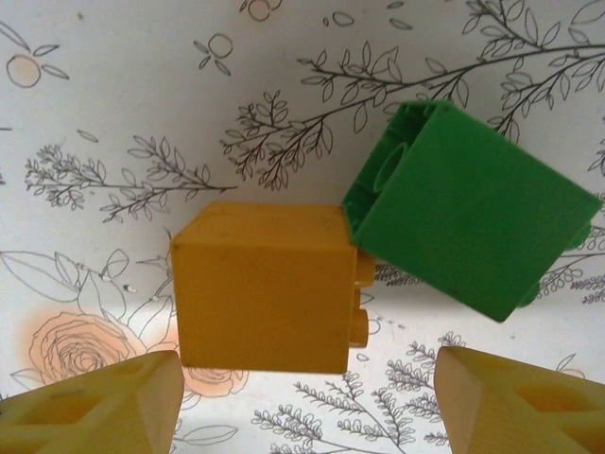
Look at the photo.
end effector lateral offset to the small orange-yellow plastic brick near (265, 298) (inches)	0.4 left
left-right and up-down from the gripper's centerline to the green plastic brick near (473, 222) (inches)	1.2 right, then 1.7 up
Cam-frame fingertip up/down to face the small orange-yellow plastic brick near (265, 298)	up
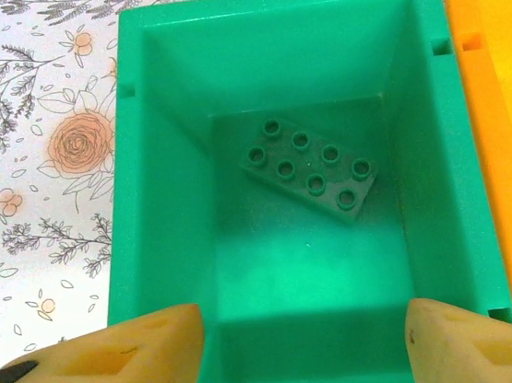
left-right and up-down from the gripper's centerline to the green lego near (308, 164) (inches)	0.1 right, then 0.2 up
